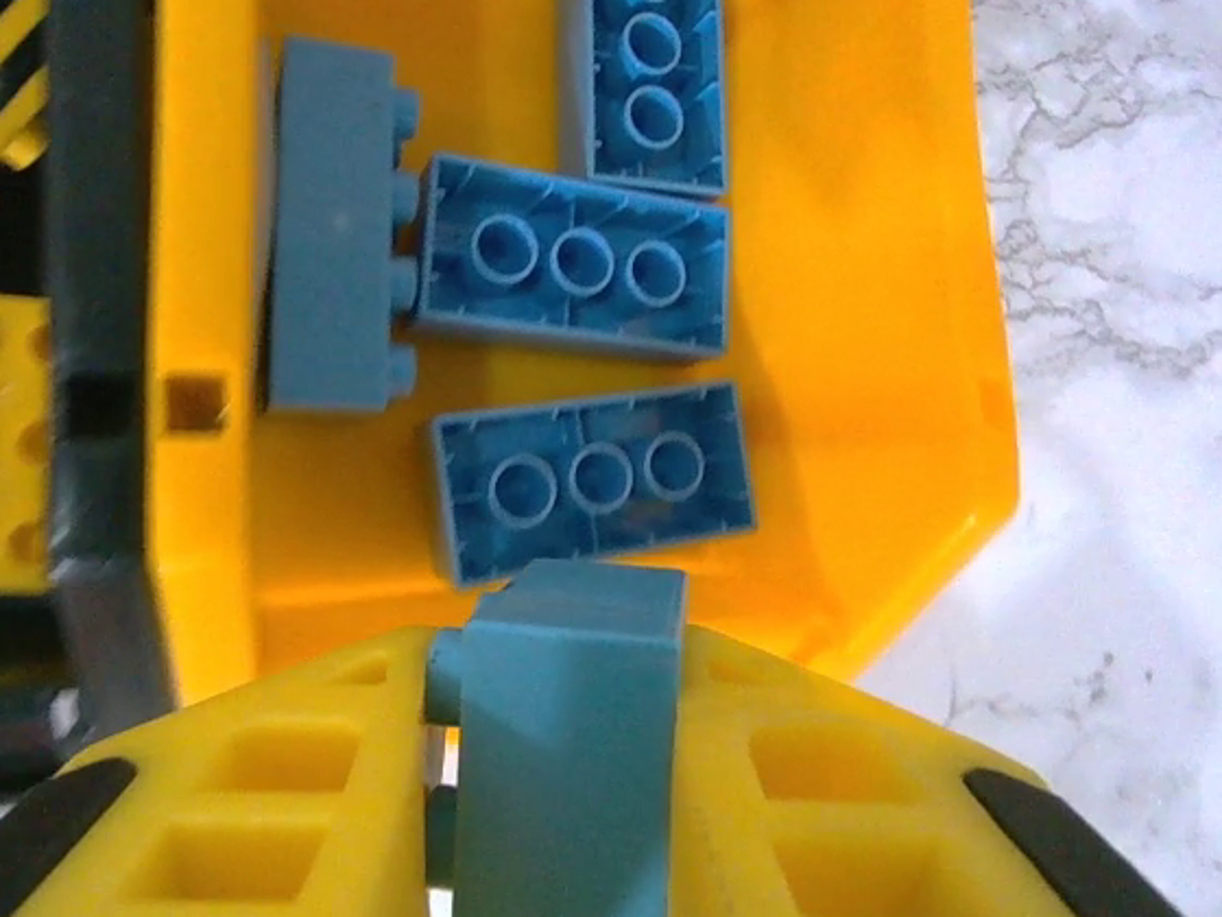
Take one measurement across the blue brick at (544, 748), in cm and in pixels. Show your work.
Real size ≈ 1.8 cm
Edge pixels: (461, 748), (673, 748)
Size in pixels = 673 − 461 = 212 px
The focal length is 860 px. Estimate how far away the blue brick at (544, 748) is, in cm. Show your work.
Depth = focal length × real size ÷ size in pixels = 860 × 1.8 ÷ 212 = 7.3 cm
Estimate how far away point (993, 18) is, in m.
0.243
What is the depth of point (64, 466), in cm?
9.1
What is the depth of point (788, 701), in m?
0.074
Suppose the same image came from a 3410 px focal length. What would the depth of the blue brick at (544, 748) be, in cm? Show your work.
Depth = focal length × real size ÷ size in pixels = 3410 × 1.8 ÷ 212 = 29.0 cm
